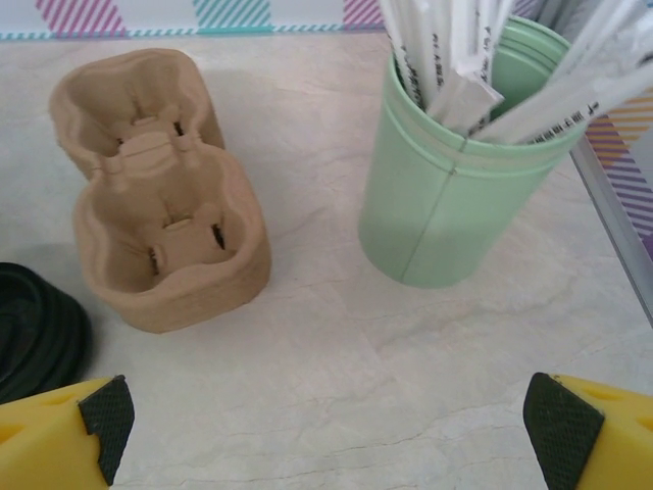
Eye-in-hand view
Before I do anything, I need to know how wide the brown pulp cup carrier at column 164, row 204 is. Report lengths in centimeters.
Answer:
10.2 centimeters
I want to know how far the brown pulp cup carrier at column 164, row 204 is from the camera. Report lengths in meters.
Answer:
0.271 meters
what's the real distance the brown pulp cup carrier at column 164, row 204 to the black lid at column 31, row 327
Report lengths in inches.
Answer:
4.3 inches
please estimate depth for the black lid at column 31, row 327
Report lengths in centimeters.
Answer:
24.2 centimeters
